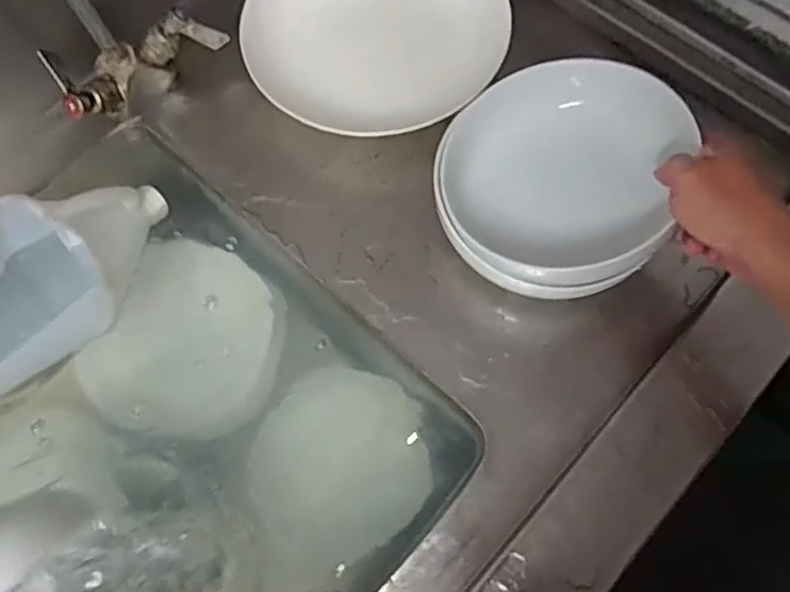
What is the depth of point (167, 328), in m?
0.70
